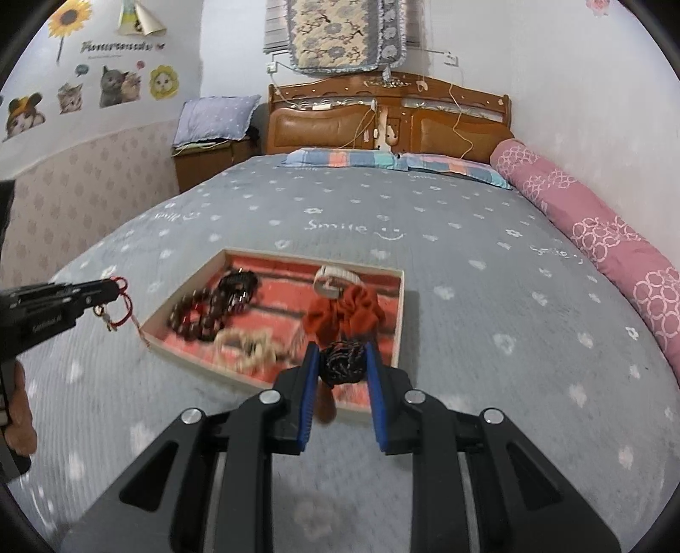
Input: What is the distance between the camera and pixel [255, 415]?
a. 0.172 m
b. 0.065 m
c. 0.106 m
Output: b
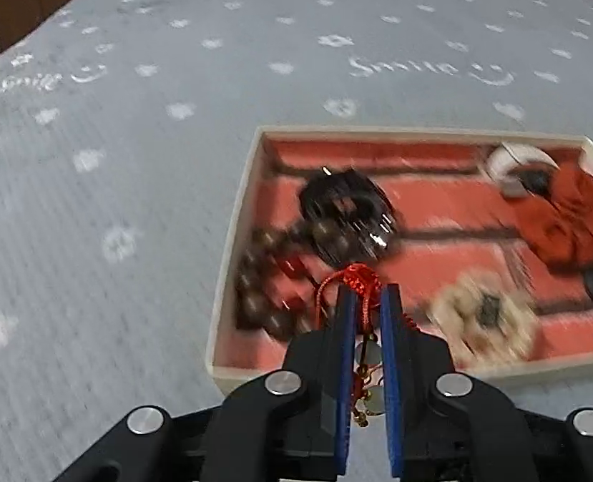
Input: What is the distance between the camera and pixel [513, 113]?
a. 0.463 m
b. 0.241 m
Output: a
